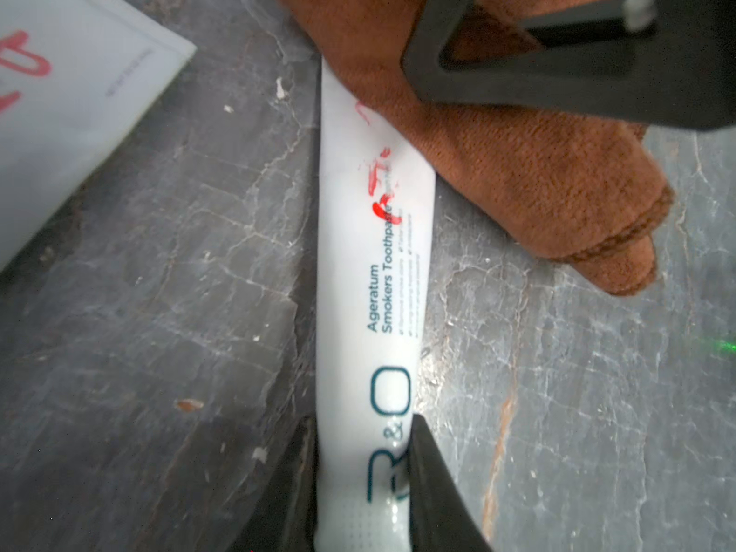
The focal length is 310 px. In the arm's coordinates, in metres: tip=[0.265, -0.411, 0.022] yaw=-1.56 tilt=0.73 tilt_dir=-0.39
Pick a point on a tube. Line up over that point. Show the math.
Tube: pixel (374, 283)
Spot straight below the gripper: (359, 442)
Gap right in the image ≈ 0.002 m
Gap up in the image ≈ 0.044 m
Image right, in the arm's axes = (cos(yaw), sin(yaw)) = (cos(-1.56), sin(-1.56)) = (0.011, -1.000)
Image up, in the arm's axes = (-sin(yaw), cos(yaw)) = (1.000, 0.011)
Move = gap right * image right + gap up * image up = 0.002 * (0.011, -1.000) + 0.044 * (1.000, 0.011) = (0.044, -0.002) m
Goal = tip + move = (0.265, -0.411) + (0.044, -0.002) = (0.309, -0.413) m
Length of the move = sqrt(0.044^2 + (-0.002)^2) = 0.044 m
Lined up before the move (within 0.02 m)? 0.044 >= 0.02, so no
